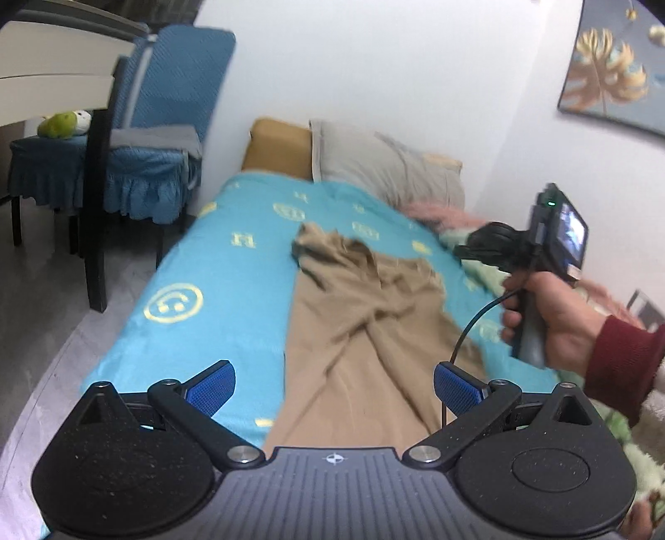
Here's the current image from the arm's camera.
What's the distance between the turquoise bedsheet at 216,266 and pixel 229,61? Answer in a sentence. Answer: The vector from the turquoise bedsheet at 216,266 to pixel 229,61 has a length of 1.068 m.
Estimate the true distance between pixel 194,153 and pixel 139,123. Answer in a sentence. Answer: Pixel 139,123 lies at a distance from pixel 194,153 of about 0.439 m.
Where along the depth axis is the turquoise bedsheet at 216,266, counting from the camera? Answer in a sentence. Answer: The image puts the turquoise bedsheet at 216,266 at a depth of 0.419 m.
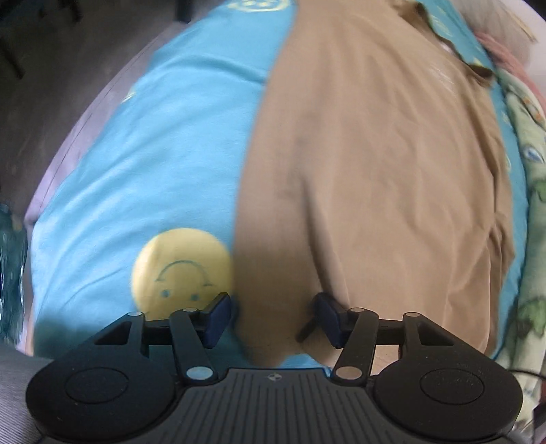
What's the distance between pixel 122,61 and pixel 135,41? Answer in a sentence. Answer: The vector from pixel 122,61 to pixel 135,41 has a length of 0.106 m.
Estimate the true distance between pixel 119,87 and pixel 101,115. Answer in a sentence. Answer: Pixel 101,115 lies at a distance from pixel 119,87 of about 0.103 m.
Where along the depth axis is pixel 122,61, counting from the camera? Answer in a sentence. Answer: The image puts pixel 122,61 at a depth of 0.550 m.
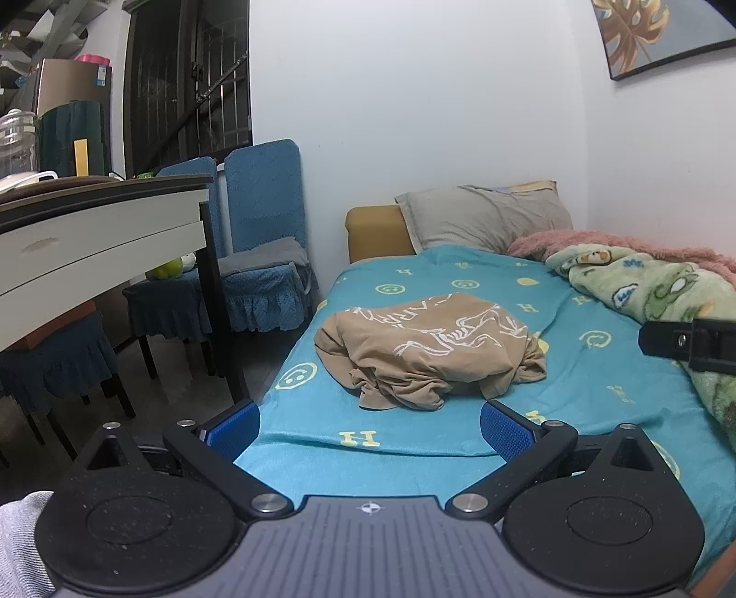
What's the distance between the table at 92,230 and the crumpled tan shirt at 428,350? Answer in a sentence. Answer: The vector from the table at 92,230 to the crumpled tan shirt at 428,350 has a length of 0.599 m.
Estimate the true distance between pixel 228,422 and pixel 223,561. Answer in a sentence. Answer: Pixel 223,561 lies at a distance from pixel 228,422 of about 0.070 m.
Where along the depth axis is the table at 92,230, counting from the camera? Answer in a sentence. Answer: The image puts the table at 92,230 at a depth of 0.441 m.
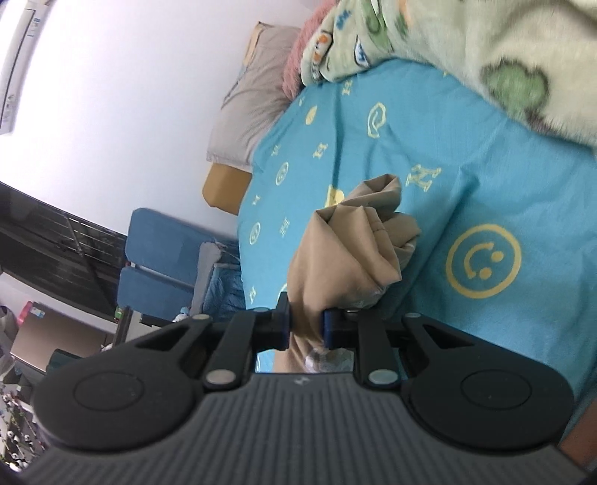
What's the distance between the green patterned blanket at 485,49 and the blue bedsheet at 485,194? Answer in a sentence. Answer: The vector from the green patterned blanket at 485,49 to the blue bedsheet at 485,194 has a length of 0.140 m.
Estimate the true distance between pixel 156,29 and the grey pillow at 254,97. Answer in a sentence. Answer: The grey pillow at 254,97 lies at a distance from pixel 156,29 of about 0.655 m.
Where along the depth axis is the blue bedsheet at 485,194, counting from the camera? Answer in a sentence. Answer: The image puts the blue bedsheet at 485,194 at a depth of 0.229 m.
